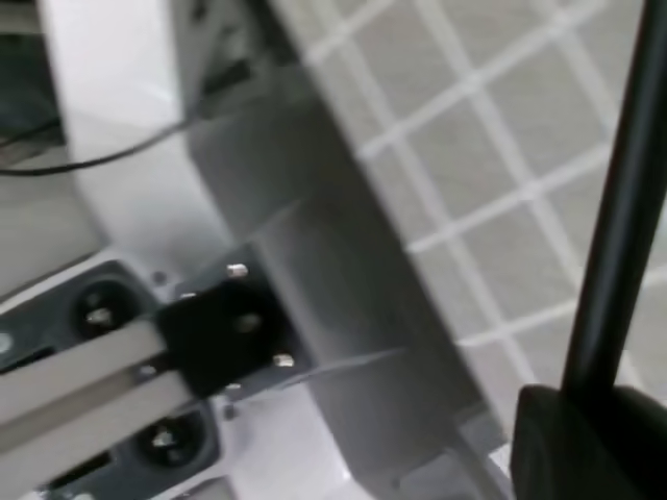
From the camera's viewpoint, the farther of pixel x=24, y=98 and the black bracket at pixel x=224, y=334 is pixel x=24, y=98.
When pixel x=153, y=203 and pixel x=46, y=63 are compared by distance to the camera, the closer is pixel x=153, y=203.
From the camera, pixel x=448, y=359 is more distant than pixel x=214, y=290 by 23.8 cm.
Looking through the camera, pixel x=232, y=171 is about 49.5 cm away.
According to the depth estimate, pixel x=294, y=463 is 49.8 cm from the camera.
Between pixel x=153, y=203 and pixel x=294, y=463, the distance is 23.2 cm.
